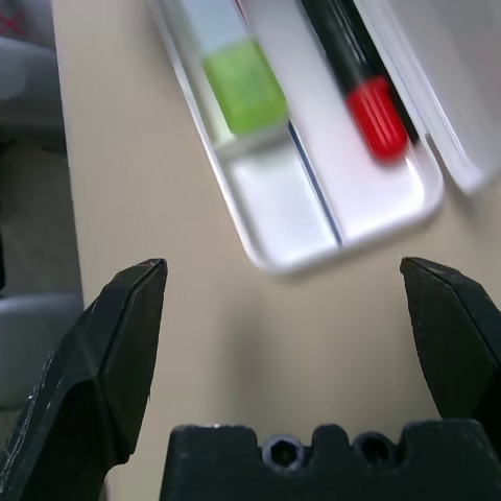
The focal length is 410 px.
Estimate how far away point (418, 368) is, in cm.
16.9
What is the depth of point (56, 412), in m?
0.07
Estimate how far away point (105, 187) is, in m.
0.19
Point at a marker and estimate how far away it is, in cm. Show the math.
Location: (355, 62)
Opposite edges: (338, 84), (382, 65)
Apparent size = sqrt((382 - 338)^2 + (84 - 65)^2) = 48 px
Real size: about 2.0 cm
Depth = focal length * real size / apparent size = 410 * 2.0 / 48 = 17.1 cm
